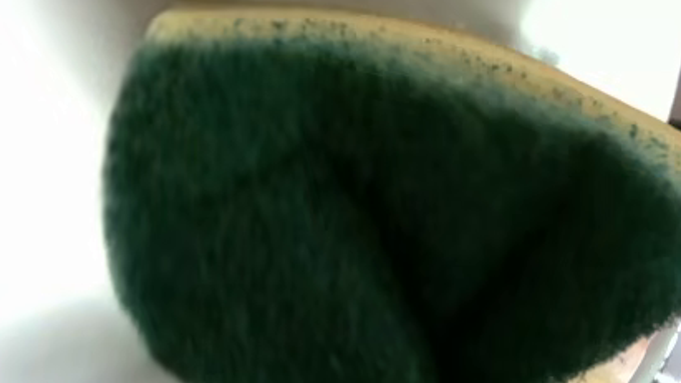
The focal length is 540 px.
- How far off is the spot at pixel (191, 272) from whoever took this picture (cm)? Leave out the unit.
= 8.5
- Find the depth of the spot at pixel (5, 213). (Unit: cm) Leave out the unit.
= 8.0
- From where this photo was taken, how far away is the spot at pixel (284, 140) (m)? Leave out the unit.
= 0.080
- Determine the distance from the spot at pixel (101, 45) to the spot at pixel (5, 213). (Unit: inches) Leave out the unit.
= 1.1
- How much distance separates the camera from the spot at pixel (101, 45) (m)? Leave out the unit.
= 0.077
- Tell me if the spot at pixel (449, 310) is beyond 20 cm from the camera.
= No.
